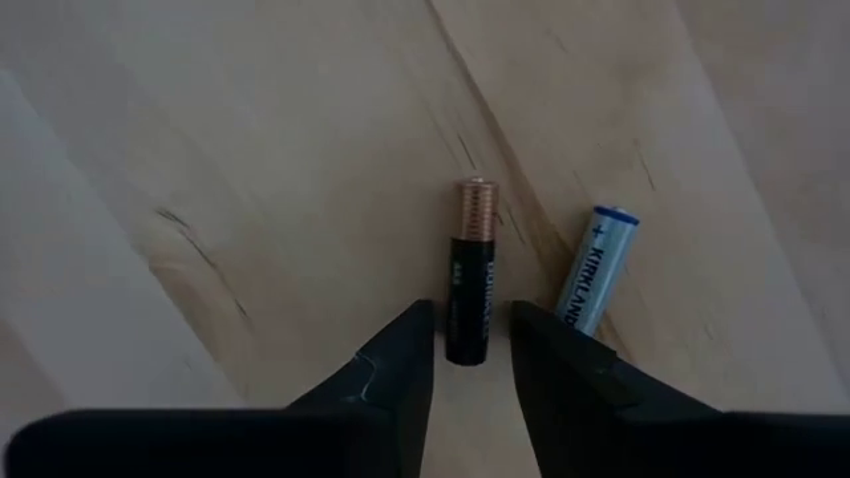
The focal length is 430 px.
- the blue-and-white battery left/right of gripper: Right.
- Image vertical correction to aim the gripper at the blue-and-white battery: Up.
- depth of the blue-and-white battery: 9.8 cm.
